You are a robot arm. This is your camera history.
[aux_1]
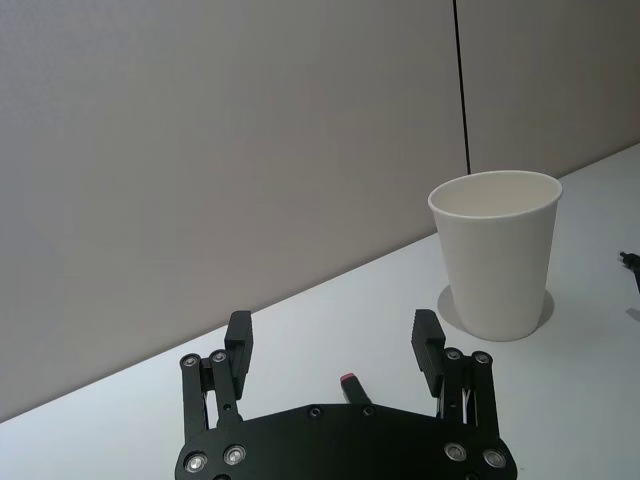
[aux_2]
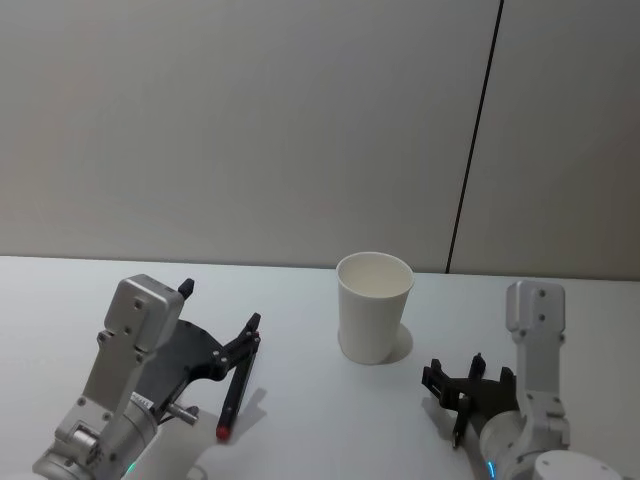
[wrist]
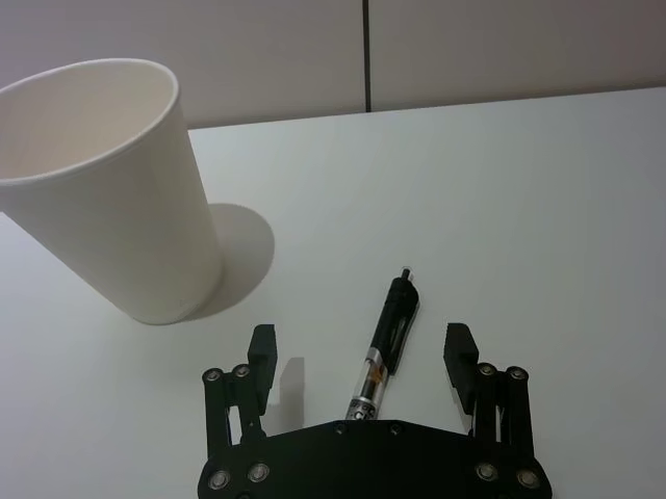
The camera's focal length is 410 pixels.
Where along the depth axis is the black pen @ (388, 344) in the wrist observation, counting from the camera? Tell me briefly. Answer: It's 0.196 m away.
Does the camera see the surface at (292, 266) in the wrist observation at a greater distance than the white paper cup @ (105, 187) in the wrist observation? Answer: yes
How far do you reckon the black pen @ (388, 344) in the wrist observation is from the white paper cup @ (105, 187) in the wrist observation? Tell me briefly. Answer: Just about 0.137 m.
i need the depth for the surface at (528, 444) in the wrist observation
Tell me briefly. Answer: The surface at (528, 444) in the wrist observation sits about 0.125 m away.
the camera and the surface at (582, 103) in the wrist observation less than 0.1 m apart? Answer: no
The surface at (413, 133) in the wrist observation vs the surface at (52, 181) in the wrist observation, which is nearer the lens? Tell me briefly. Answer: Should be the surface at (52, 181) in the wrist observation.
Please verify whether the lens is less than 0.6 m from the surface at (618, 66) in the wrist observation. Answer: yes
